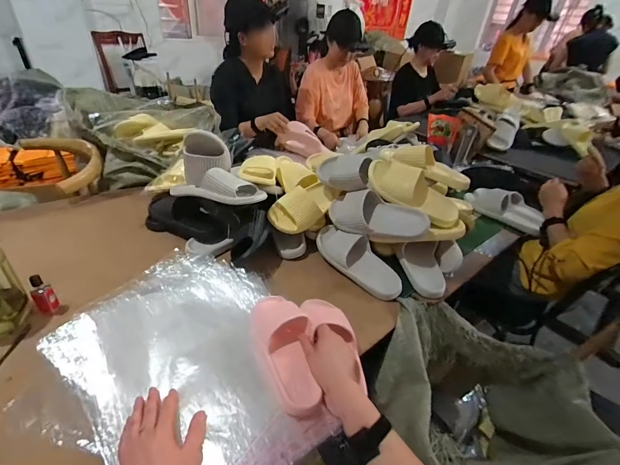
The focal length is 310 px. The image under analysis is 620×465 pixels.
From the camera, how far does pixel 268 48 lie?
1420 mm

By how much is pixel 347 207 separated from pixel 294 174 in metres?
0.199

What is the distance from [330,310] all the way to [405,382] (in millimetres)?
220

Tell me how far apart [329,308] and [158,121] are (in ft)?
3.498

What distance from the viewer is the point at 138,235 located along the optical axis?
2.564 ft

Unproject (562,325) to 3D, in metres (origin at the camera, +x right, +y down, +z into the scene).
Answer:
(1.402, 0.515, 1.745)

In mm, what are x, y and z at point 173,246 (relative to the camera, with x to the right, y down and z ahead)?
(-365, 36, 840)

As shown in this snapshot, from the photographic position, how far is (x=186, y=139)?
0.795 m

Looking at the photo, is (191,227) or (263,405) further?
(191,227)

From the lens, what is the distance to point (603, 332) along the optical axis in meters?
2.005

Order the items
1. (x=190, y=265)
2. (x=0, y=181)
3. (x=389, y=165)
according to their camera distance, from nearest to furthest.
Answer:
1. (x=190, y=265)
2. (x=389, y=165)
3. (x=0, y=181)

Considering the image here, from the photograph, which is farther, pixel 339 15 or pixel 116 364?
pixel 339 15

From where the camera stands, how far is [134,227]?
2.580 ft

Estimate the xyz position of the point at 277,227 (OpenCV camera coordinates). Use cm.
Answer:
(-8.3, -1.4, 81.1)

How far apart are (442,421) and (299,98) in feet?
5.533

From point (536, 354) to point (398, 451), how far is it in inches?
30.20

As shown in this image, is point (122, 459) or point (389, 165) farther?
point (389, 165)

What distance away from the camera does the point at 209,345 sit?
58.7 cm

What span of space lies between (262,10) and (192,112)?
52.5 centimetres

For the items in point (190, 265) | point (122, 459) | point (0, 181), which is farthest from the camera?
point (0, 181)

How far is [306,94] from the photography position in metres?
1.792

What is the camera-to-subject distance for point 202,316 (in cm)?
63.0

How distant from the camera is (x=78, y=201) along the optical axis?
1008mm
